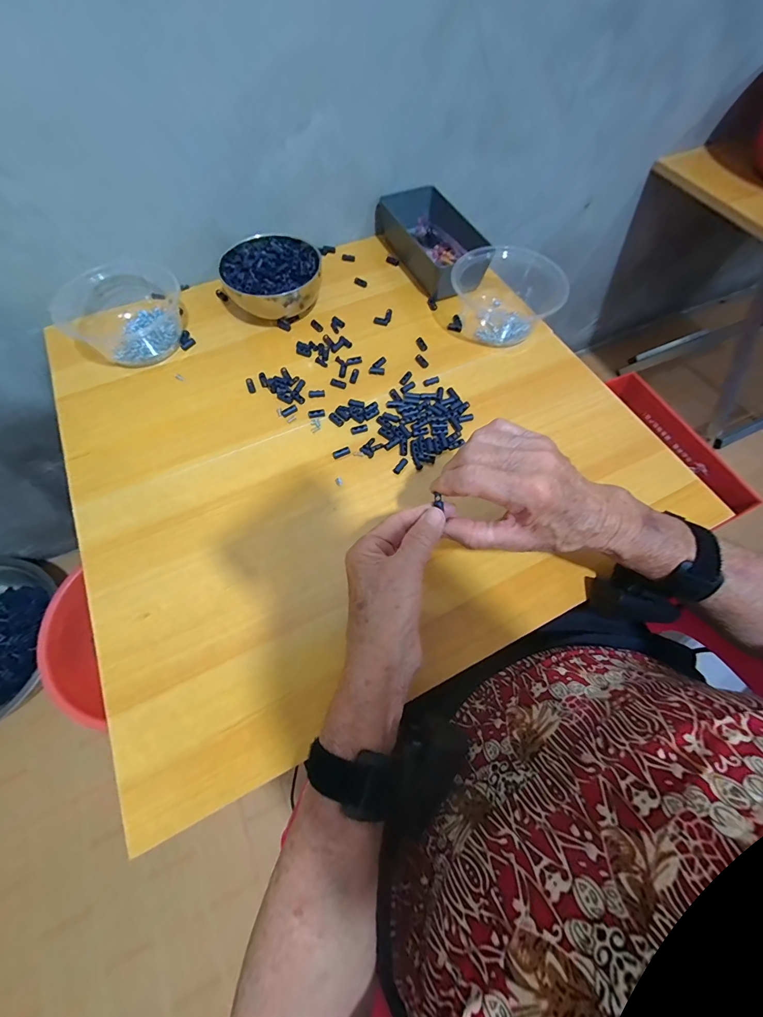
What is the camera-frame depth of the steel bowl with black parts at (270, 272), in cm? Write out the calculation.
Edges: (218, 274), (321, 274)
Actual size across the view: about 13.5 cm
Apparent size = 321 - 218 = 103 px
Focal length: about 370 px
Depth = focal length * actual size / apparent size = 370 * 13.5 / 103 = 48.5 cm
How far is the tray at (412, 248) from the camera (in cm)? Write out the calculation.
Edges: (374, 212), (454, 291)
Actual size across the view: about 16.1 cm
Apparent size = sqrt((454 - 374)^2 + (291 - 212)^2) = 112 px
Depth = focal length * actual size / apparent size = 370 * 16.1 / 112 = 53.2 cm
